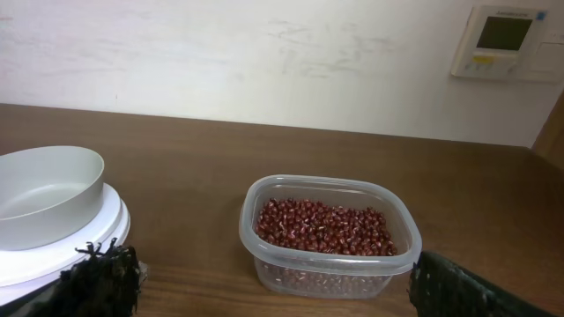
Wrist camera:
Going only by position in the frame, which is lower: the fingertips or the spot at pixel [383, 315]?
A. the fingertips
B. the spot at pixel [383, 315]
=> B.
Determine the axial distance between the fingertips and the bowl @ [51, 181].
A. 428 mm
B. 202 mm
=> B.
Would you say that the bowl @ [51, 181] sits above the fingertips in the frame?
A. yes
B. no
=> A.
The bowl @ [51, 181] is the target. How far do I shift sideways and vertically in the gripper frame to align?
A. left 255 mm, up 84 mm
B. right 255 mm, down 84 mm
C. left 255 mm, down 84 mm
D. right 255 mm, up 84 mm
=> C.
